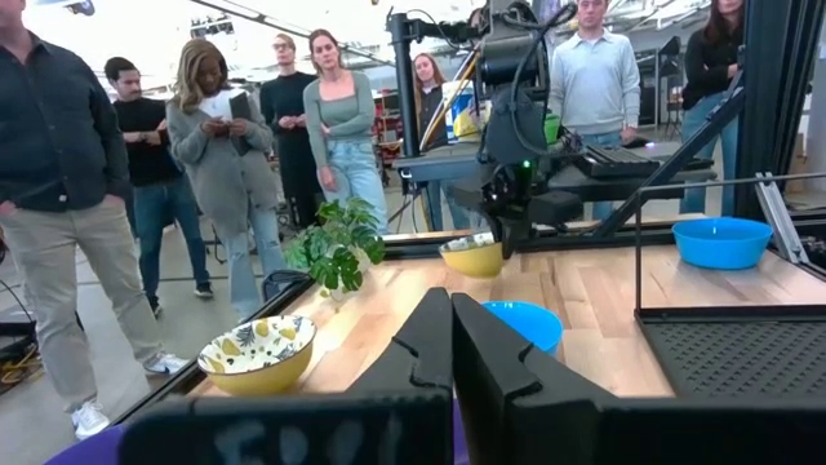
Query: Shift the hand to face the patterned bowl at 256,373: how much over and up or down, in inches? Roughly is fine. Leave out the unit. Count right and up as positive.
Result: [-7, -8]
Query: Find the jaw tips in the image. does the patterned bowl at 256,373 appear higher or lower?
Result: lower
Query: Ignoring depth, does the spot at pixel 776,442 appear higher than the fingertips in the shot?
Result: no
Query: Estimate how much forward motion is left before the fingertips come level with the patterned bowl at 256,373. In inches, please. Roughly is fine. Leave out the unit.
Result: 9
